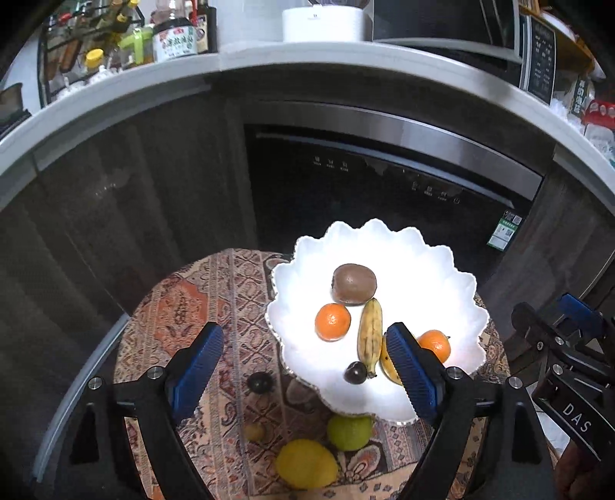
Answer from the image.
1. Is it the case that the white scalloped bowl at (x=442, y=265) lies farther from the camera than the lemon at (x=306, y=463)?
yes
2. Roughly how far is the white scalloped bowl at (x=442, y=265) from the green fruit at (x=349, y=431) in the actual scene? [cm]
26.5 cm
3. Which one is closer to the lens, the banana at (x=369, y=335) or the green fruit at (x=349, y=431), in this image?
Should be the green fruit.
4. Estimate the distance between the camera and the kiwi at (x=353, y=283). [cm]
29.8 cm from the camera.
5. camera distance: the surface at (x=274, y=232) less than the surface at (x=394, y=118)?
no
